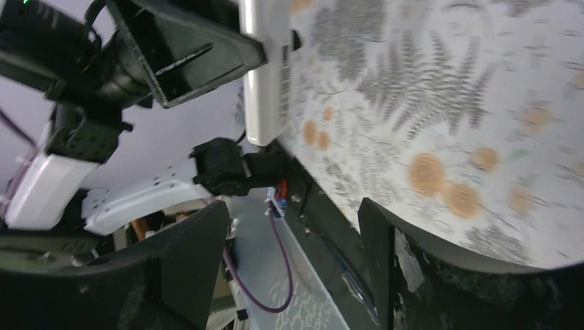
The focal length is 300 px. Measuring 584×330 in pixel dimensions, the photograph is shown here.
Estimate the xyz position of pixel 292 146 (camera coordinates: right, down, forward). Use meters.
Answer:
(-0.004, -0.037, 0.512)

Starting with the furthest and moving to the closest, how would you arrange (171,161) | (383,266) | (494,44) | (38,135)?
(171,161)
(38,135)
(494,44)
(383,266)

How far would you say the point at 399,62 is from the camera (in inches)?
11.69

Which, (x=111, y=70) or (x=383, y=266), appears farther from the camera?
(x=111, y=70)

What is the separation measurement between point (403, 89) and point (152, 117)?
0.604 metres

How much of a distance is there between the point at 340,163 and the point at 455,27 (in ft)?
0.652

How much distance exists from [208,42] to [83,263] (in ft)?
1.641

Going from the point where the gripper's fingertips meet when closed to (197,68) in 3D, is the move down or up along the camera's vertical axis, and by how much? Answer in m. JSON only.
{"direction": "up", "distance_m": 0.087}

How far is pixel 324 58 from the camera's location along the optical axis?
0.414 m

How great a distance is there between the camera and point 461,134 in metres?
0.243

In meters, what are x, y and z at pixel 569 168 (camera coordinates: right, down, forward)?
(0.170, 0.000, 0.182)

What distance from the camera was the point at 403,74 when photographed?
0.958 feet

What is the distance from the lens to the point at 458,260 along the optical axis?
70mm

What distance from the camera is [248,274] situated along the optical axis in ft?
2.481

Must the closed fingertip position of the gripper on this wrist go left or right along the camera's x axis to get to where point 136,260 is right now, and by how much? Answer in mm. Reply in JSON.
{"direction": "left", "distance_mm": 38}

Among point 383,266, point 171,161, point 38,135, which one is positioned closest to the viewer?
point 383,266

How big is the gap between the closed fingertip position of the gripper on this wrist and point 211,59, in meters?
0.116

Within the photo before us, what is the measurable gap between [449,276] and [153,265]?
0.066 meters

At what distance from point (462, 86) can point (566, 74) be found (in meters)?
0.067

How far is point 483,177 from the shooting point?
228 mm

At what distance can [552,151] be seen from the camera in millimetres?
189

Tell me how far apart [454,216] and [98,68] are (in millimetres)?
340

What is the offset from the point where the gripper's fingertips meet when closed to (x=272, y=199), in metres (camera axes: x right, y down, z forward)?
(-0.044, 0.044, 0.442)

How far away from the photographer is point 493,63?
0.717ft

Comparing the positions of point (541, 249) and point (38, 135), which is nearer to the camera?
point (541, 249)

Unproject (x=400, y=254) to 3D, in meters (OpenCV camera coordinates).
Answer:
(0.031, 0.026, 0.088)

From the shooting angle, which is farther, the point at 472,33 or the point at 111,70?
the point at 111,70
